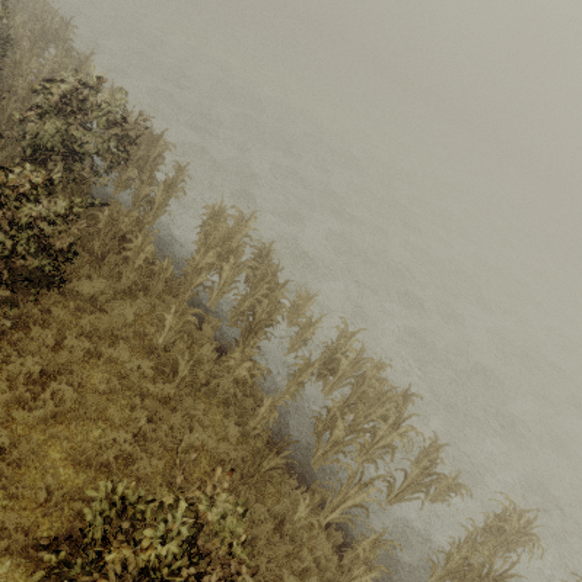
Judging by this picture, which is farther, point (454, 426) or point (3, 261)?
point (454, 426)

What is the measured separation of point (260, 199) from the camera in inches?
716

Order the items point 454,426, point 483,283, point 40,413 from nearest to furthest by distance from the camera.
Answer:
1. point 40,413
2. point 454,426
3. point 483,283

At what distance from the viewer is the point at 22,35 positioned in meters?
14.7

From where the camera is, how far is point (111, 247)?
10.9m

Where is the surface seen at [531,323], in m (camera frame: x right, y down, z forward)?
(10.79, 1.25, 22.86)

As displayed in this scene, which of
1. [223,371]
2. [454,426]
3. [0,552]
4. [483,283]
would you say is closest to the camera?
[0,552]

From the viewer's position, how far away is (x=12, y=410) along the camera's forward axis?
290 inches

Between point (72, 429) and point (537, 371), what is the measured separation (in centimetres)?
1732

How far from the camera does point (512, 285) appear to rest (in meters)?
25.5

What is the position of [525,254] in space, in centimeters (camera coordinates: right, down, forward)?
(1462, -254, 3105)

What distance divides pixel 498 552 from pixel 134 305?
913 centimetres

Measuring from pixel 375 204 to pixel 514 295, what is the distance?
798 cm

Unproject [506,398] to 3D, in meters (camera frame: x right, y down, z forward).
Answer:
(6.94, 3.36, 16.71)

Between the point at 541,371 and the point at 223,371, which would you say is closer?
the point at 223,371

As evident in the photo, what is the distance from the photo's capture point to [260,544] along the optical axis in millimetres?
8038

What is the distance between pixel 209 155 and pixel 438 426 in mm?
12846

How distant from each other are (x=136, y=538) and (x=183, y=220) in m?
10.4

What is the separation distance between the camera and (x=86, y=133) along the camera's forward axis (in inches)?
412

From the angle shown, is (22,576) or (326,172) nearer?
(22,576)
